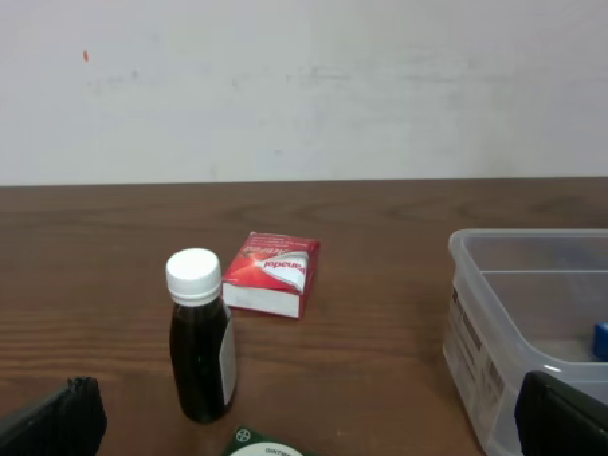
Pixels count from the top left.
Question: Along the gripper's pointing direction, would the red box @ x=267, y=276 lie beyond a 19 cm advance?
Answer: Yes.

Question: Along the gripper's pointing direction, would the bottle lie beyond a 30 cm advance?
Answer: No.

Question: The red box sideways from the fingers: how far?
Answer: Left 2.8 cm.

Question: how far left-right is the bottle relative to the hand
Answer: Left 5.5 cm.

